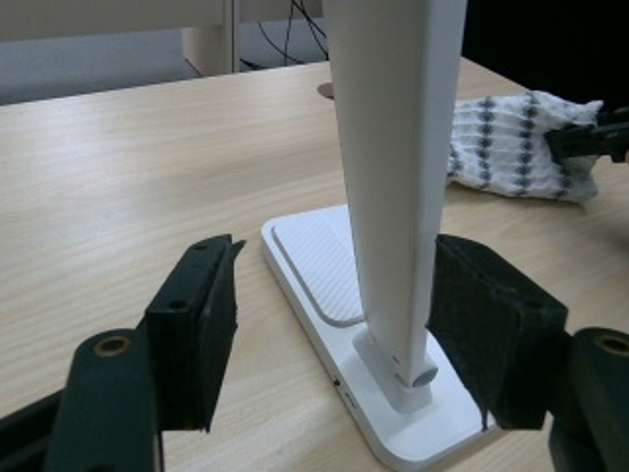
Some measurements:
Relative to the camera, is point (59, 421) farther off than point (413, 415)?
no

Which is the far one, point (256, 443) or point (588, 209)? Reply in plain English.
The more distant is point (588, 209).

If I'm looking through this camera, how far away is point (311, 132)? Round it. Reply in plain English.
42 centimetres or so.

